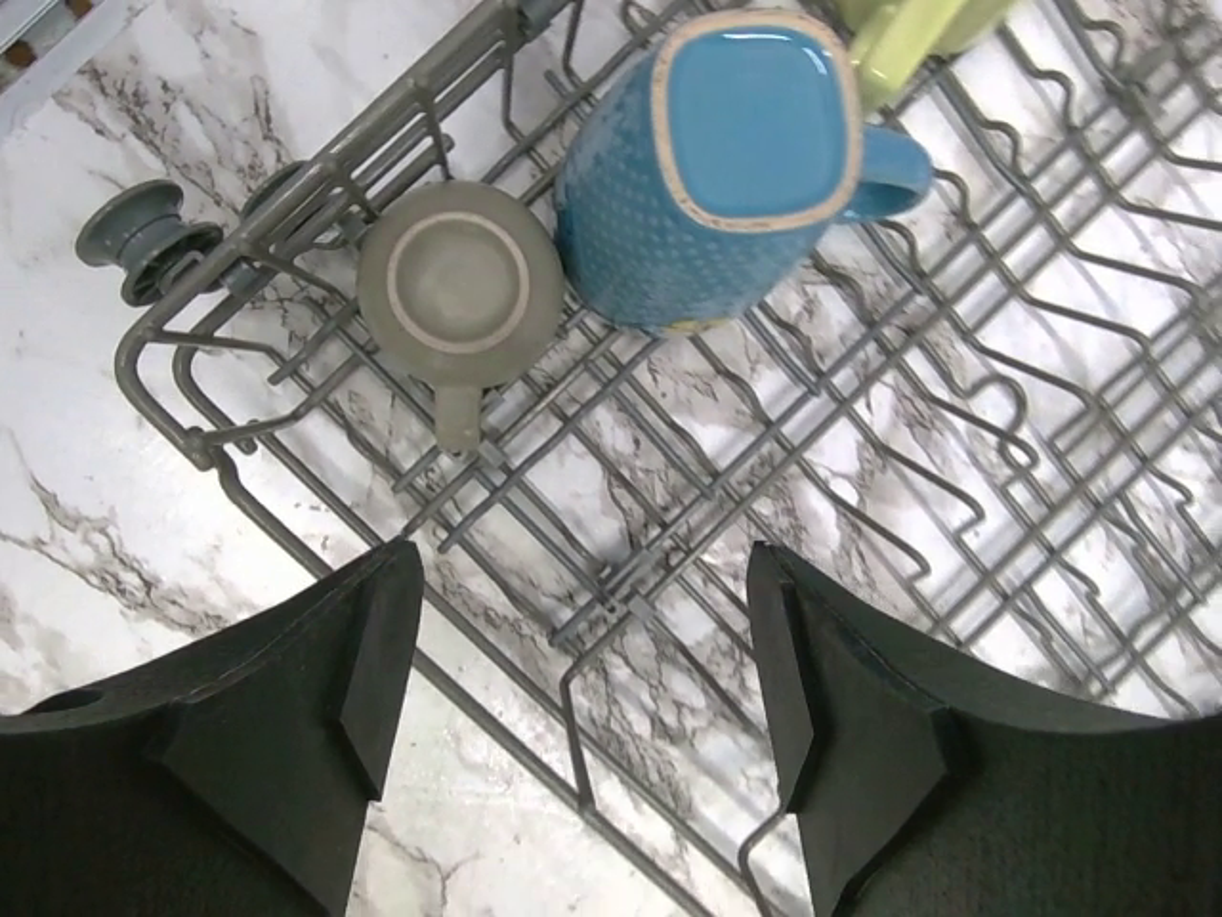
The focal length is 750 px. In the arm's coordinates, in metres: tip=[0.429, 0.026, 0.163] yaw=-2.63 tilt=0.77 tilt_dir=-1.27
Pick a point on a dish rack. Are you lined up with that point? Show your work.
Dish rack: at (969, 411)
Where the gripper would land if it went straight down: (530, 474)
Offset right in the image ≈ 0.184 m
Offset up in the image ≈ 0.022 m
Image right, in the arm's axes = (cos(yaw), sin(yaw)) = (cos(-2.63), sin(-2.63)) = (-0.872, -0.490)
Image up, in the arm's axes = (-sin(yaw), cos(yaw)) = (0.490, -0.872)
Move = offset right × image right + offset up × image up = 0.184 × (-0.872, -0.490) + 0.022 × (0.490, -0.872) = (-0.150, -0.109) m
New position = tip + move = (0.429, 0.026) + (-0.150, -0.109) = (0.279, -0.083) m
Distance to move = √((-0.150)² + (-0.109)²) = 0.185 m
Lined up (within 0.02 m)? 0.185 ≥ 0.02, so no
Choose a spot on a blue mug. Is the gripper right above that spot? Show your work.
Blue mug: at (722, 153)
Where the gripper would land if it went straight down: (530, 474)
Offset right in the image ≈ 0.036 m
Offset up in the image ≈ 0.087 m
Image right, in the arm's axes = (cos(yaw), sin(yaw)) = (cos(-2.63), sin(-2.63)) = (-0.872, -0.490)
Image up, in the arm's axes = (-sin(yaw), cos(yaw)) = (0.490, -0.872)
Move = offset right × image right + offset up × image up = 0.036 × (-0.872, -0.490) + 0.087 × (0.490, -0.872) = (0.011, -0.094) m
New position = tip + move = (0.429, 0.026) + (0.011, -0.094) = (0.440, -0.068) m
Distance to move = √(0.011² + (-0.094)²) = 0.095 m
Lined up (within 0.02 m)? 0.095 ≥ 0.02, so no
